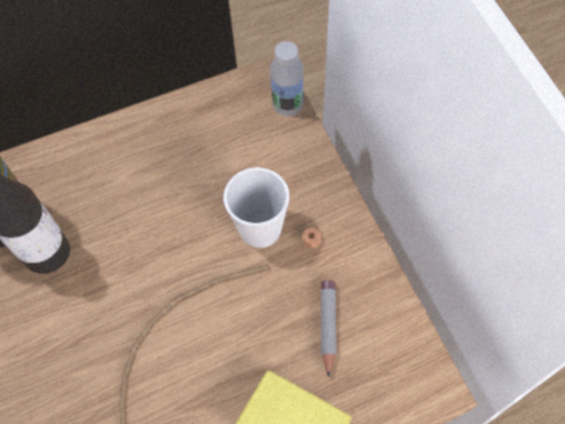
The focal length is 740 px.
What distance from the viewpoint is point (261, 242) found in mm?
959

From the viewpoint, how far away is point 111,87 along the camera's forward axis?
1467mm

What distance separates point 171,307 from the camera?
3.102 ft

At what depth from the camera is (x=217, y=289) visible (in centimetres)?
95.9

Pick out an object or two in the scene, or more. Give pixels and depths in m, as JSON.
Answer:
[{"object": "marker", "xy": [328, 323], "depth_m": 0.916}, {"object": "bottle", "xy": [287, 79], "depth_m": 0.989}]

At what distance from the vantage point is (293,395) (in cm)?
86.0

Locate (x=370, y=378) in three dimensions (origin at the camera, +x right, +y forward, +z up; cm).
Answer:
(10.9, 90.4, -20.5)

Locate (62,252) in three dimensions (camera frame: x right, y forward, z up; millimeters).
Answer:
(-274, 960, -51)

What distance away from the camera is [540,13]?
6.296 feet

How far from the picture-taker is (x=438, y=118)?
2.851 ft

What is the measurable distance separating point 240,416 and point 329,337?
14.3 centimetres

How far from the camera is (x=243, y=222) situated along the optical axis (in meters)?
0.892
